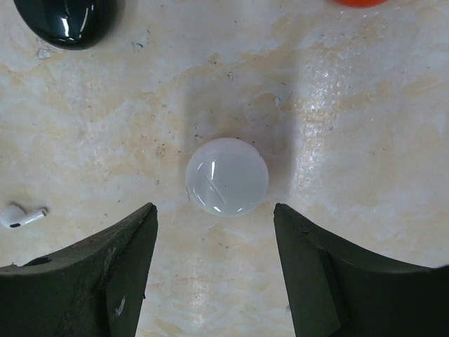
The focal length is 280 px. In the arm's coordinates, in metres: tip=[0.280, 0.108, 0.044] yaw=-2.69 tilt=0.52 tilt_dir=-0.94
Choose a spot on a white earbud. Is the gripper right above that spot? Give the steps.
White earbud: at (12, 217)
Going straight down, the gripper lands at: (220, 195)
Offset right in the image ≈ -0.153 m
Offset up in the image ≈ -0.031 m
Image right, in the arm's axes = (cos(yaw), sin(yaw)) = (cos(-2.69), sin(-2.69)) = (-0.900, -0.436)
Image up, in the arm's axes = (-sin(yaw), cos(yaw)) = (0.436, -0.900)
Move = offset right × image right + offset up × image up = -0.153 × (-0.900, -0.436) + (-0.031) × (0.436, -0.900) = (0.124, 0.095) m
New position = tip + move = (0.280, 0.108) + (0.124, 0.095) = (0.404, 0.203) m
Distance to move = √(0.124² + 0.095²) = 0.156 m
Lined up (within 0.02 m)? 0.156 ≥ 0.02, so no
